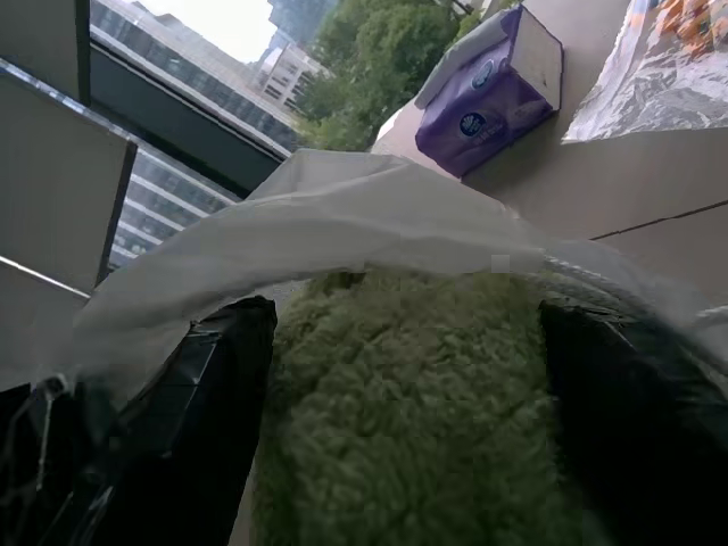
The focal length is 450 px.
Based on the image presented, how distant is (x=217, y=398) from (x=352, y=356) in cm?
2.4

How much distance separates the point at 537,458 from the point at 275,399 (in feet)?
0.14

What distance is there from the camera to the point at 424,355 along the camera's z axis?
7.4 cm

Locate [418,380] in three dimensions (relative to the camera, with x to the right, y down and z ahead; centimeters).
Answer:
(1.0, 1.7, 7.2)

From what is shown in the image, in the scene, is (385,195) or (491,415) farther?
(385,195)

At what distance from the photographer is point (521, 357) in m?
0.08

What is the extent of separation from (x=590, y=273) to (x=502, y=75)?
317 millimetres

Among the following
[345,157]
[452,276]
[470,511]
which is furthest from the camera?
[345,157]

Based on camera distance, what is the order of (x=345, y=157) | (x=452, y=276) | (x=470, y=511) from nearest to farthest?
(x=470, y=511) → (x=452, y=276) → (x=345, y=157)

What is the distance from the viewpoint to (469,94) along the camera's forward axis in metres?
0.38

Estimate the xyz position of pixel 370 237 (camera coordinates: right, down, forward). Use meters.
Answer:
(0.002, -0.007, 0.094)

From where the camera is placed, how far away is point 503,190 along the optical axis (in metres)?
0.37

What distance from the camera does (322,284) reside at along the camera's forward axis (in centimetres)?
9.3

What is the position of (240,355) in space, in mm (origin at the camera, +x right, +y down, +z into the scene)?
(-19, 13, 72)

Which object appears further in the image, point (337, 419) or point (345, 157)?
point (345, 157)

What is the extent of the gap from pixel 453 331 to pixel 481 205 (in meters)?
0.04

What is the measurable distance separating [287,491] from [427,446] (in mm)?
23

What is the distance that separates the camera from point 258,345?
80 millimetres

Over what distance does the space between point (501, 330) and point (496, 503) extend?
0.094ft

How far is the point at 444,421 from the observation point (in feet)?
0.22

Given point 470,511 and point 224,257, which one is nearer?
point 470,511

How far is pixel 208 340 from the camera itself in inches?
2.77

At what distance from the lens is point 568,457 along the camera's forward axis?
0.07 metres
